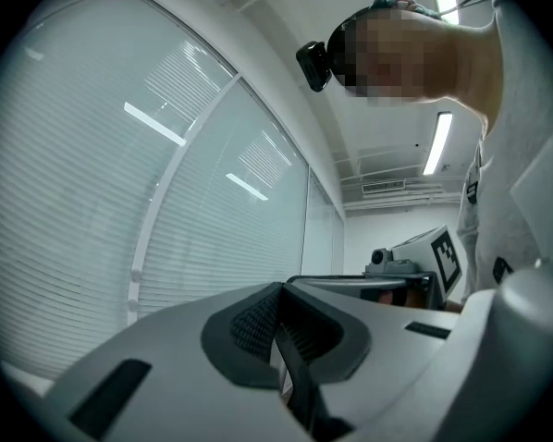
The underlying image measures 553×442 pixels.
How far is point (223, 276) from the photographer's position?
1.902ft

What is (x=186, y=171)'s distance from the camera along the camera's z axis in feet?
1.54

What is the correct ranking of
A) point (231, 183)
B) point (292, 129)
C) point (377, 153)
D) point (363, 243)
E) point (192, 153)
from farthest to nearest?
point (363, 243), point (377, 153), point (292, 129), point (231, 183), point (192, 153)

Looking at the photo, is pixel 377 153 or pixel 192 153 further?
pixel 377 153

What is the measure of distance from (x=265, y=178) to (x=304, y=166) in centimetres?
64.6

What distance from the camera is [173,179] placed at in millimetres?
431

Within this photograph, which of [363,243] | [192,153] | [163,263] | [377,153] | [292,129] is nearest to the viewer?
[163,263]

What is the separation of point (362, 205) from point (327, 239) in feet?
5.50

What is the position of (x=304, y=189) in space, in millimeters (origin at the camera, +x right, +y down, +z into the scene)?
(266, -303, 1283)

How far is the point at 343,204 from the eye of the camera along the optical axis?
2.99m

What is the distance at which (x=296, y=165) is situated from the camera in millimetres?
1192

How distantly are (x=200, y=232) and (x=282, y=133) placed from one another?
96.4cm

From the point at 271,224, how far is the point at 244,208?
0.23 meters

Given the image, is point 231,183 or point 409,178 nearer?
point 231,183

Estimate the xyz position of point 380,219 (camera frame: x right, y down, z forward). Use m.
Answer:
(2.499, -0.031, 2.874)

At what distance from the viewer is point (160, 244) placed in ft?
1.28

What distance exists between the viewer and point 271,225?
34.38 inches

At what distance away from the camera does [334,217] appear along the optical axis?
7.277 ft

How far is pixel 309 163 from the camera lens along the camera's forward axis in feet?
4.53

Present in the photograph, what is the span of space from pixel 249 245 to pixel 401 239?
11.502 feet

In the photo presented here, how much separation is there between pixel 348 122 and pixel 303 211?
1.78 m

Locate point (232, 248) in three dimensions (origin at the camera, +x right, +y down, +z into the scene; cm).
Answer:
(-20.6, 12.8, 63.5)

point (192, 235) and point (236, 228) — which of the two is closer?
point (192, 235)
